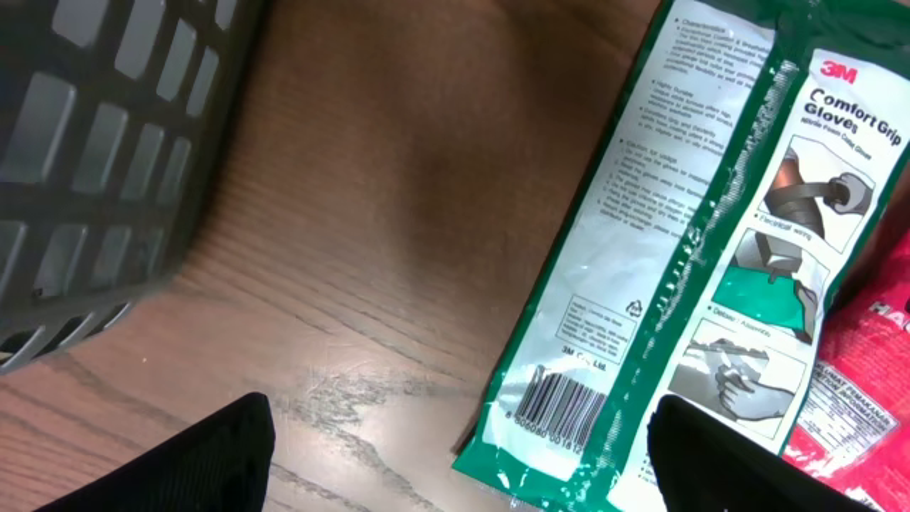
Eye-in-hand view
How far does the camera sit from the packet at column 848, row 447? Roughly is fine. Say it as you would aloud. Answer: Two hundred six millimetres
what's the side-to-side gap from the fingers to the packet at column 848, row 447
Roughly is fine. Say it as you would aloud. Answer: Right by one hundred seventy-seven millimetres
In this camera frame, is the packet at column 848, row 447 above or below where the gripper is pointing, i.e. should it move up or down? Answer: Down
